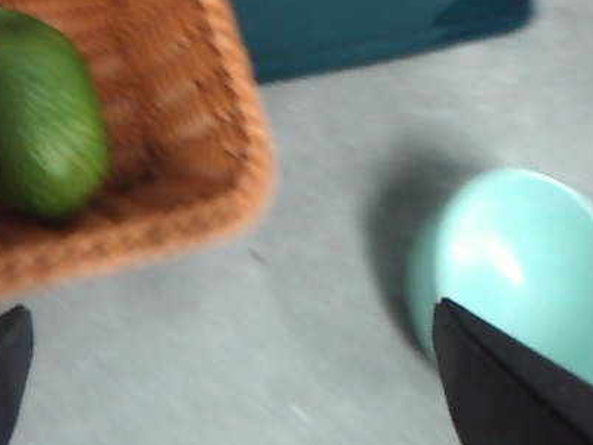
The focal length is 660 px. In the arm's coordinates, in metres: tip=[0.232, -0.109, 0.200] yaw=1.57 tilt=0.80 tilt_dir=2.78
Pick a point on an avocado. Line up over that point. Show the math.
Avocado: pixel (30, 112)
Spot straight below the gripper: (91, 382)
Offset right in the image: about -0.039 m
Offset up in the image: about 0.089 m
Image right, in the arm's axes = (cos(yaw), sin(yaw)) = (cos(1.57), sin(1.57)) = (0.001, 1.000)
Image up, in the arm's axes = (-sin(yaw), cos(yaw)) = (-1.000, 0.001)
Move = offset right * image right + offset up * image up = -0.039 * (0.001, 1.000) + 0.089 * (-1.000, 0.001) = (-0.089, -0.039) m
New position = tip + move = (0.232, -0.109) + (-0.089, -0.039) = (0.143, -0.148) m
Distance to move = sqrt((-0.089)^2 + (-0.039)^2) = 0.097 m
Already lined up (within 0.02 m)? 0.097 >= 0.02, so no
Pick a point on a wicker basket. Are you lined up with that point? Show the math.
Wicker basket: pixel (194, 85)
Spot straight below the gripper: (91, 382)
Offset right in the image: about 0.029 m
Offset up in the image: about 0.121 m
Image right, in the arm's axes = (cos(yaw), sin(yaw)) = (cos(1.57), sin(1.57)) = (0.001, 1.000)
Image up, in the arm's axes = (-sin(yaw), cos(yaw)) = (-1.000, 0.001)
Move = offset right * image right + offset up * image up = 0.029 * (0.001, 1.000) + 0.121 * (-1.000, 0.001) = (-0.121, 0.029) m
New position = tip + move = (0.232, -0.109) + (-0.121, 0.029) = (0.111, -0.080) m
Distance to move = sqrt((-0.121)^2 + 0.029^2) = 0.124 m
Lined up (within 0.02 m)? 0.124 >= 0.02, so no
